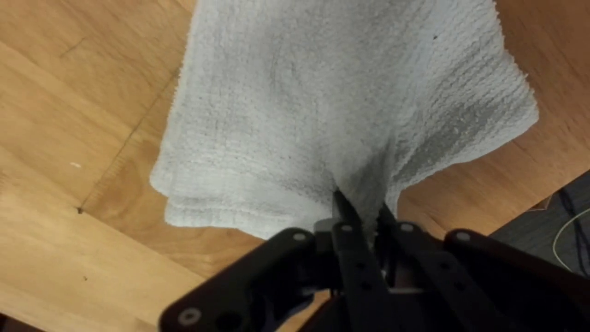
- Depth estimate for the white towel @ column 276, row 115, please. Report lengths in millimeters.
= 170
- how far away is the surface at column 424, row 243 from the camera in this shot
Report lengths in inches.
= 4.6
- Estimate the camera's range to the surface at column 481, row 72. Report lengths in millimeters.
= 157
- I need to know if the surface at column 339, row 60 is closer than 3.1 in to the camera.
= no
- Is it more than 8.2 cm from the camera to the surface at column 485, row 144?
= yes
